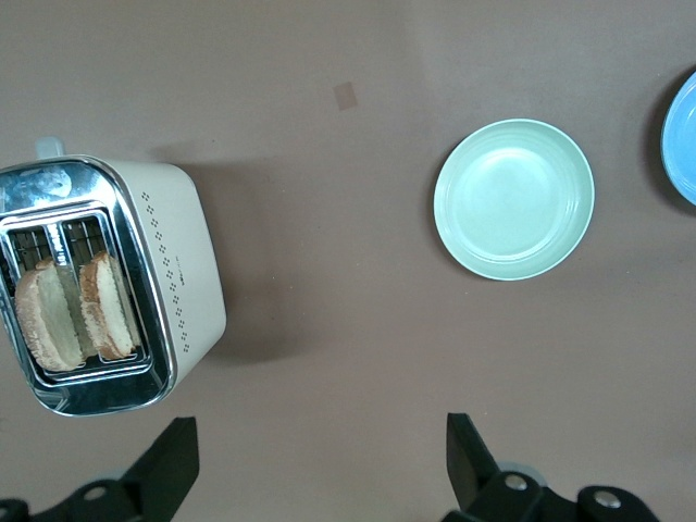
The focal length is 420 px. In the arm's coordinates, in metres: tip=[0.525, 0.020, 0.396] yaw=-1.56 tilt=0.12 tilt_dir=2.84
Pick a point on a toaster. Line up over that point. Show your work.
Toaster: pixel (69, 207)
Going straight down, the gripper lands at: (354, 250)
Error right in the picture ≈ -0.248 m
Error up in the picture ≈ 0.075 m
Picture right, in the arm's axes = (cos(yaw), sin(yaw)) = (cos(-1.56), sin(-1.56)) = (0.011, -1.000)
Picture up, in the arm's axes = (-sin(yaw), cos(yaw)) = (1.000, 0.011)
Move = error right · picture right + error up · picture up = -0.248 · (0.011, -1.000) + 0.075 · (1.000, 0.011) = (0.072, 0.249) m
Goal = tip + move = (0.525, 0.020) + (0.072, 0.249) = (0.597, 0.269) m
Distance to move = √(0.072² + 0.249²) = 0.259 m
Already lined up (within 0.02 m)? 0.259 ≥ 0.02, so no
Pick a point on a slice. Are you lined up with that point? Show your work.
Slice: pixel (47, 325)
Going straight down, the gripper lands at: (354, 250)
Error right in the picture ≈ -0.261 m
Error up in the picture ≈ -0.025 m
Picture right, in the arm's axes = (cos(yaw), sin(yaw)) = (cos(-1.56), sin(-1.56)) = (0.011, -1.000)
Picture up, in the arm's axes = (-sin(yaw), cos(yaw)) = (1.000, 0.011)
Move = error right · picture right + error up · picture up = -0.261 · (0.011, -1.000) + (-0.025) · (1.000, 0.011) = (-0.028, 0.261) m
Goal = tip + move = (0.525, 0.020) + (-0.028, 0.261) = (0.497, 0.281) m
Distance to move = √((-0.028)² + 0.261²) = 0.262 m
Lined up (within 0.02 m)? 0.262 ≥ 0.02, so no
